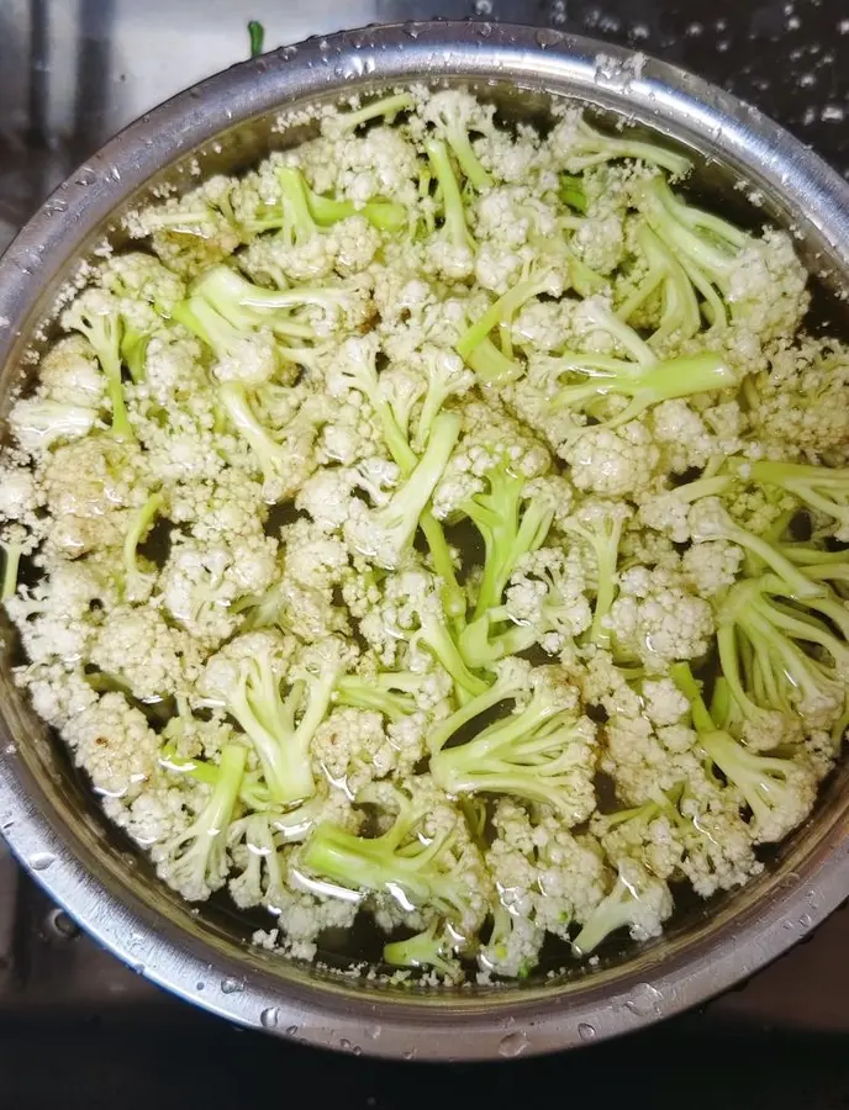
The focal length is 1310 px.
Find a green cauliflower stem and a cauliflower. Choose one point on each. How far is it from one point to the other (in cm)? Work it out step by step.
Green cauliflower stem: pixel (273, 711), depth ≈ 39.3 cm
Cauliflower: pixel (114, 746), depth ≈ 38.5 cm
Gap across the image ≈ 4.7 cm
Depth gap = 39.3 − 38.5 = 0.8 cm
Distance = √(gap across the image² + depth gap²) = √(4.7² + 0.8²) = 4.8 cm
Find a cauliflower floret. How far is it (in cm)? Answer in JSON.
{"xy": [91, 495], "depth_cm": 39.0}
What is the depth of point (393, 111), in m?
0.403
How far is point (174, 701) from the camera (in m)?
0.401
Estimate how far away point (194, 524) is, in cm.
39.8
